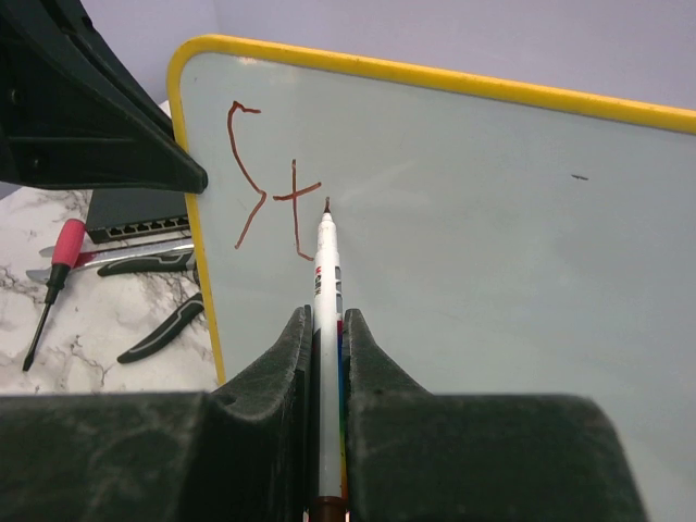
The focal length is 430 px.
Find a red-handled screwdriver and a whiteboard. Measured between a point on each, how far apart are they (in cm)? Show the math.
Red-handled screwdriver: pixel (69, 245), depth ≈ 43.9 cm
Whiteboard: pixel (518, 245), depth ≈ 19.2 cm
Difference across the image ≈ 36.9 cm
Depth difference = 43.9 - 19.2 = 24.7 cm
Straight-line distance = √(difference across the image² + depth difference²) = √(36.9² + 24.7²) = 44.4 cm
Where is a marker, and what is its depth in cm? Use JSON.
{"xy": [330, 497], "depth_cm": 8.8}
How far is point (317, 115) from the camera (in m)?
0.18
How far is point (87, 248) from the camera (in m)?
0.47
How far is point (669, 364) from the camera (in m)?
0.20
